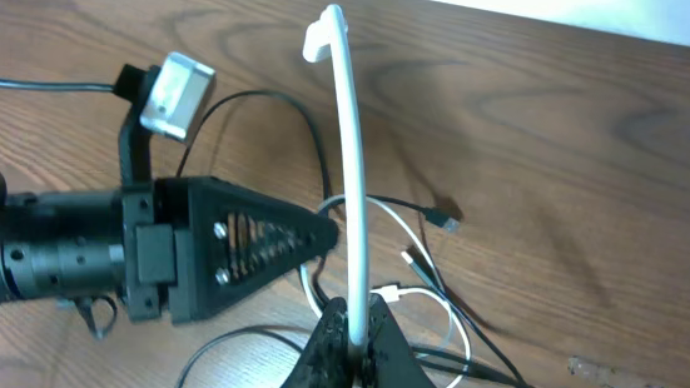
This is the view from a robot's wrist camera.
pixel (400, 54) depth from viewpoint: 437 mm
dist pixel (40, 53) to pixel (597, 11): 693 mm
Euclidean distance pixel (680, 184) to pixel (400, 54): 285 mm
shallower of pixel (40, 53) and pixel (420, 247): Pixel (420, 247)
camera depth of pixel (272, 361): 396 mm
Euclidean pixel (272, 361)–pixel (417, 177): 229 mm
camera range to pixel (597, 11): 374 mm
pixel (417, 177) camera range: 403 mm
